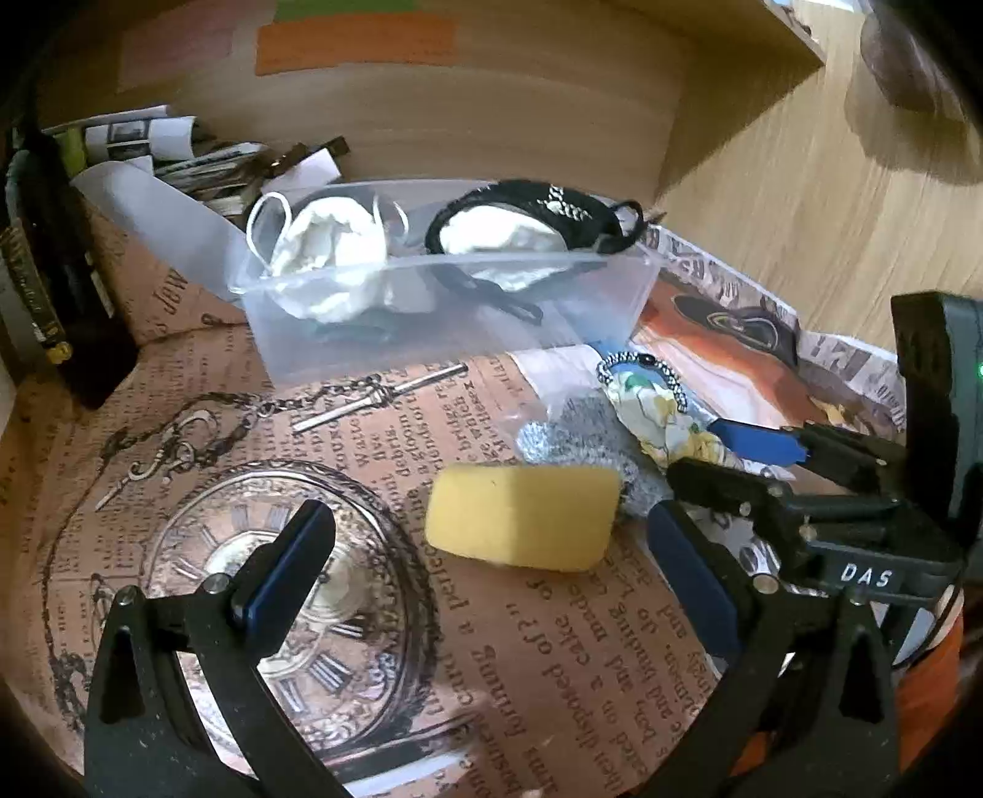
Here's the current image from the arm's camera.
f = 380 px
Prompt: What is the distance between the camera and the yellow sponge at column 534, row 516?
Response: 12.1 centimeters

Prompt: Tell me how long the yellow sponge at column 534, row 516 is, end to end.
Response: 6.4 centimeters

